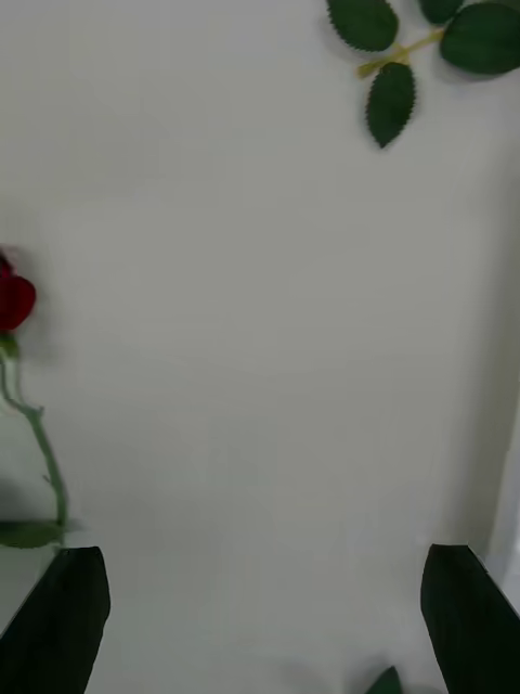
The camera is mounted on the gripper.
Question: How far does the stem near 47,452 lie from the point of view of this shot? (Unit: inches)
Answer: 13.9 inches

Question: Depth reading at the spot at pixel 416,402? (Unit: inches)
Answer: 11.3 inches

Question: Work out how far the spot at pixel 482,117 is from the camera's viewpoint. (Unit: inches)
Answer: 9.9 inches

